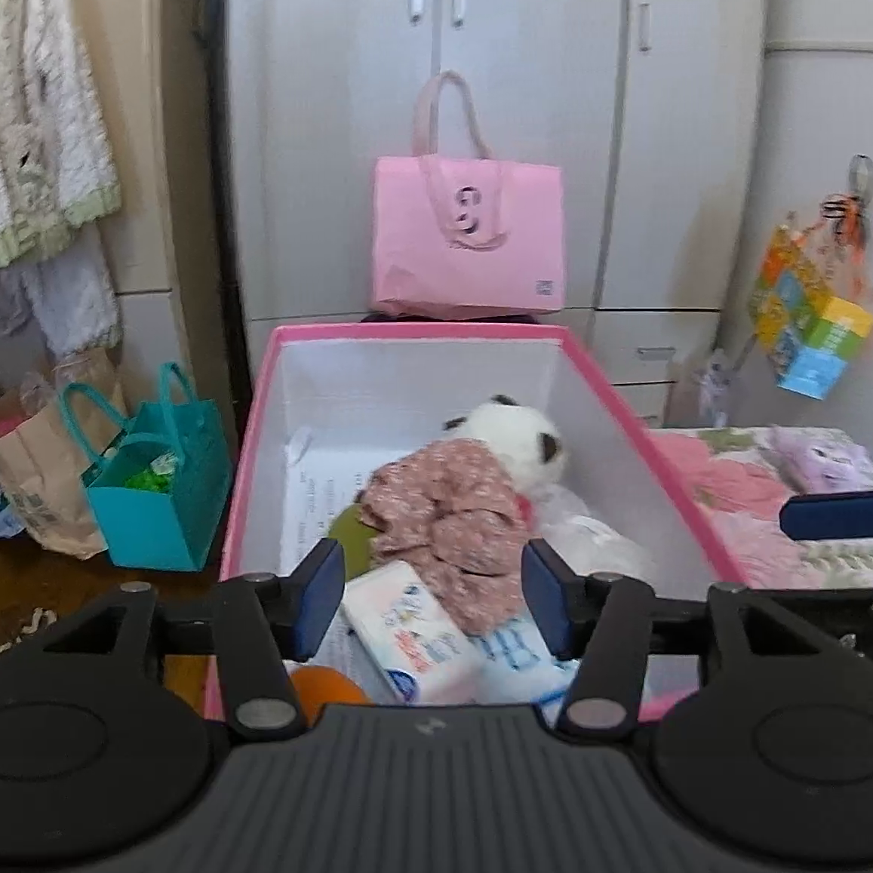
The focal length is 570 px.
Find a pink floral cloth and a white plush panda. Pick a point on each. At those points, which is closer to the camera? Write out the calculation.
Pink floral cloth: at (452, 513), depth ≈ 29.8 cm
White plush panda: at (512, 436), depth ≈ 34.6 cm
Comparison: 29.8 < 34.6
Closer to the camera: pink floral cloth
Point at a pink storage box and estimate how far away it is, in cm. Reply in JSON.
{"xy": [600, 457], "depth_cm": 33.2}
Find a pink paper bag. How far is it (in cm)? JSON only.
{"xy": [467, 232], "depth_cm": 87.2}
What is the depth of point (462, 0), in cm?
74.8
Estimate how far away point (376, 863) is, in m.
0.037
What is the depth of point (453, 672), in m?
0.236
